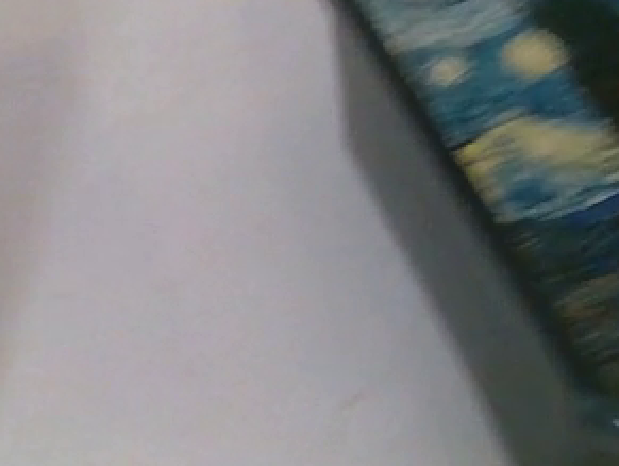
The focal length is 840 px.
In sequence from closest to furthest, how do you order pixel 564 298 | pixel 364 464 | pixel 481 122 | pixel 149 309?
pixel 564 298 → pixel 481 122 → pixel 364 464 → pixel 149 309

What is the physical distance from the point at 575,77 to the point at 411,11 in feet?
0.159

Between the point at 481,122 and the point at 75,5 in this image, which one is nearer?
the point at 481,122

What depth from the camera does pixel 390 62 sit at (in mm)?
229

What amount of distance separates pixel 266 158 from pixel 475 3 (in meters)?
0.119

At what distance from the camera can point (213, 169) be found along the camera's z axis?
0.334m

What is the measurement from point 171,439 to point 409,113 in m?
0.128

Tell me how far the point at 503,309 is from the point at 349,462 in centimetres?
8.4

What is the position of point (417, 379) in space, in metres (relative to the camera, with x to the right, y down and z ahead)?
(0.034, 0.047, 0.268)

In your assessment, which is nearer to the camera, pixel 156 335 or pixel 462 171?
pixel 462 171

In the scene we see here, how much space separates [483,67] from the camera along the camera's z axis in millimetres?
222

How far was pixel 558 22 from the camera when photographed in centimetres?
22.8

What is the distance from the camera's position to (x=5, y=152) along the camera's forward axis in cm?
35.7

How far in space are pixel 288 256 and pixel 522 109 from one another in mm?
115

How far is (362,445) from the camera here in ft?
0.843

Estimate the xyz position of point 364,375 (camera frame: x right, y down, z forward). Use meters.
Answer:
(0.018, 0.046, 0.272)

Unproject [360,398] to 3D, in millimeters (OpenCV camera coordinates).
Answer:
(16, 53, 267)

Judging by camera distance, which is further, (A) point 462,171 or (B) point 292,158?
(B) point 292,158

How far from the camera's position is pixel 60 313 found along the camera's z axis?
0.302 meters

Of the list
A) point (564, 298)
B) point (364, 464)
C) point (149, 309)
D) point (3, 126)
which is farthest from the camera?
point (3, 126)

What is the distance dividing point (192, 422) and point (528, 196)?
133 millimetres

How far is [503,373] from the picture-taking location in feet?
0.722

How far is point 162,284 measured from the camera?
0.304 meters
